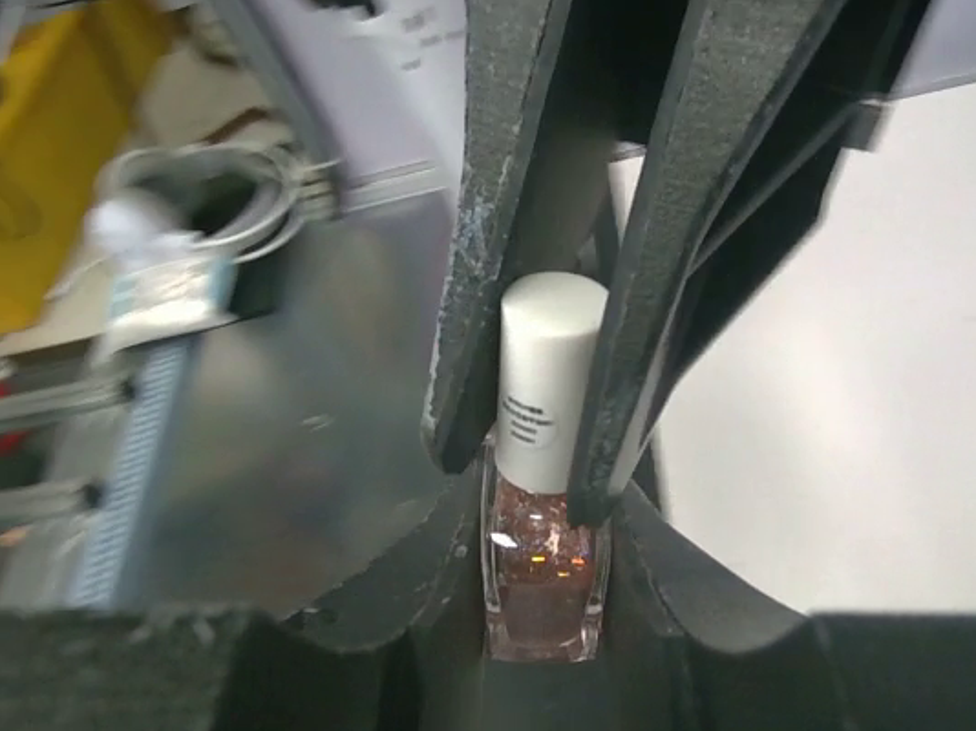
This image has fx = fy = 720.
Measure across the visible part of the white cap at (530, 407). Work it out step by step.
Actual size ~ 3.1 cm
Edges: (515, 482), (559, 273)
Size in pixels = sqrt((559 - 515)**2 + (482 - 273)**2) = 214 px
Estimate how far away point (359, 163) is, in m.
0.863
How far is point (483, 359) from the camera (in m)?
0.094
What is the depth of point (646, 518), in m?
0.112
